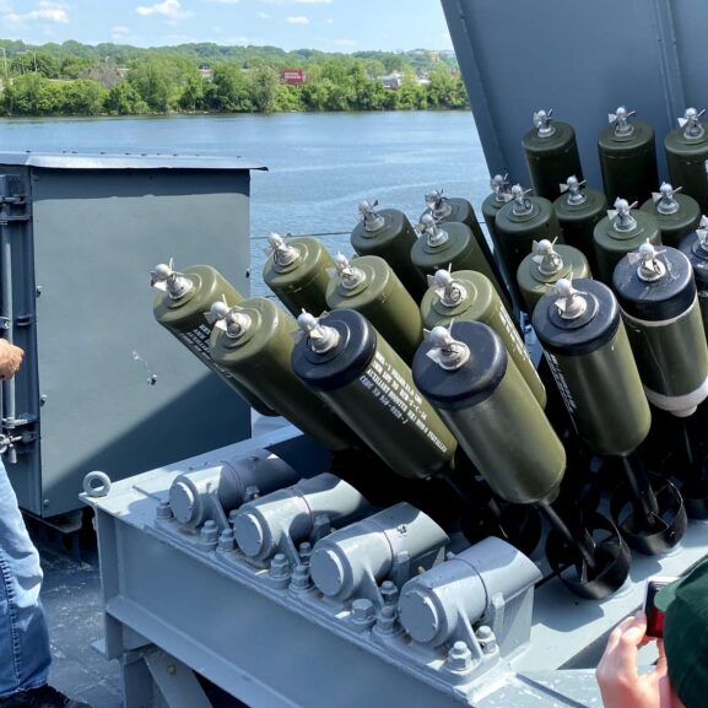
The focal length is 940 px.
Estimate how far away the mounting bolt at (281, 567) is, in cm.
212.4
